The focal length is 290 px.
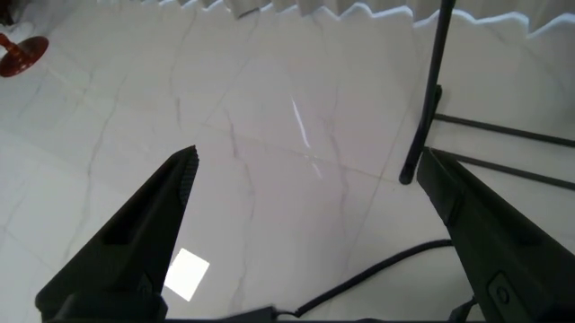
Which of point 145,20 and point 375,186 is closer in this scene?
point 375,186

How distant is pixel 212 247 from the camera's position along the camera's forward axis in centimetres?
100.9

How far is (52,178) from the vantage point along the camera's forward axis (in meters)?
1.39

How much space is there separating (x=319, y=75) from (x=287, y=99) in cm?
17.1

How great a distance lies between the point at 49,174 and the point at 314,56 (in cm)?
138.9

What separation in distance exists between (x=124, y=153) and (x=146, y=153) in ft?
0.42

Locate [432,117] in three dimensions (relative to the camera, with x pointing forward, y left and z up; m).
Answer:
(1.010, -0.511, 0.161)

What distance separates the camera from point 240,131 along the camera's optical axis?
121.6cm

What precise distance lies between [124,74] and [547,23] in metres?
1.95

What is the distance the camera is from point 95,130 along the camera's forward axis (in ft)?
4.79

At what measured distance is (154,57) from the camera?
5.314 ft

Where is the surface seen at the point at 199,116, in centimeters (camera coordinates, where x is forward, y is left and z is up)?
(131.8, 38.7, 21.8)

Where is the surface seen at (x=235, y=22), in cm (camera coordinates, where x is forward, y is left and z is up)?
(157.8, 27.1, 77.1)

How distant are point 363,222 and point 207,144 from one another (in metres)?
0.70

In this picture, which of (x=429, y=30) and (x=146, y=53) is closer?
(x=429, y=30)

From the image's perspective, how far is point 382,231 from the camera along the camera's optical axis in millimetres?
888

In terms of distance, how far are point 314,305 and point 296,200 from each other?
1.088 feet

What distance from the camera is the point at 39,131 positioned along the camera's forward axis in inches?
62.63

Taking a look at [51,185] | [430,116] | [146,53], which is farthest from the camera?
[146,53]

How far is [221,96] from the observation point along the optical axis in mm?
1341

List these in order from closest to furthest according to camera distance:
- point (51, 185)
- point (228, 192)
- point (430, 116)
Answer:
point (430, 116)
point (228, 192)
point (51, 185)

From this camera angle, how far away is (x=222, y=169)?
3.774 feet

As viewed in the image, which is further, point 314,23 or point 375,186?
point 314,23
